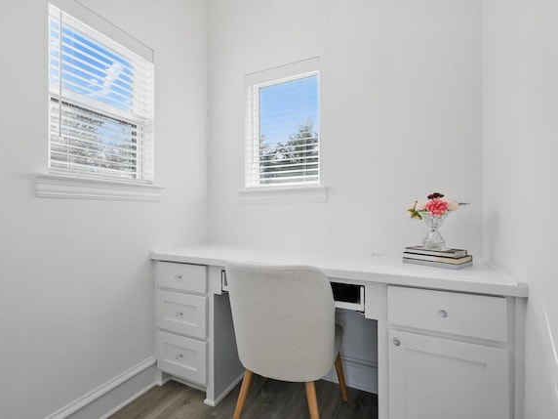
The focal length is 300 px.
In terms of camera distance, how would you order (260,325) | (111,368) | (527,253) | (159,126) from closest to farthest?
(527,253)
(260,325)
(111,368)
(159,126)

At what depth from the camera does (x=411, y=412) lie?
1.22 meters

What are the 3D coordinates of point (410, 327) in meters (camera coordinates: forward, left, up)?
(1.23, -0.53, -0.48)

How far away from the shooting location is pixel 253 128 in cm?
232

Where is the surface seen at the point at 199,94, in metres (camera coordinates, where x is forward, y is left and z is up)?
(2.34, 0.63, 0.91)

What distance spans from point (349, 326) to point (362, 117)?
1349 millimetres

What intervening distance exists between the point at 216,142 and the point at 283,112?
0.60m

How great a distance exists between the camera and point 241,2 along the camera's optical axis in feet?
7.51

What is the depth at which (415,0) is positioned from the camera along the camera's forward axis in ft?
5.80

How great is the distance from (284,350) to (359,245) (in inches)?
33.9

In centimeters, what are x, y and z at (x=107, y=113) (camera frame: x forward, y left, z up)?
(169, 99, 55)

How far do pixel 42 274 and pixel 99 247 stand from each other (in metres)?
0.29

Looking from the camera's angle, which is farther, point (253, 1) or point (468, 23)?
point (253, 1)

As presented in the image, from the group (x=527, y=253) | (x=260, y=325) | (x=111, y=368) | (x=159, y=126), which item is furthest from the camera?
(x=159, y=126)

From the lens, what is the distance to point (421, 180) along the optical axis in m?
1.76

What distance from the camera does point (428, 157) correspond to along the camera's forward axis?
5.73 ft

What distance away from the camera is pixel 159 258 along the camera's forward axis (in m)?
1.86

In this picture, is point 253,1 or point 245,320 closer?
point 245,320

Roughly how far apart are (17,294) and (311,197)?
1.62m

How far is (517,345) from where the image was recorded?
1.09m

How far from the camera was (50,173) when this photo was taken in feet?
4.47

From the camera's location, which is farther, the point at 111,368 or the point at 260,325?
the point at 111,368

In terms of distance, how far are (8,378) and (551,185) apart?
2.07 m
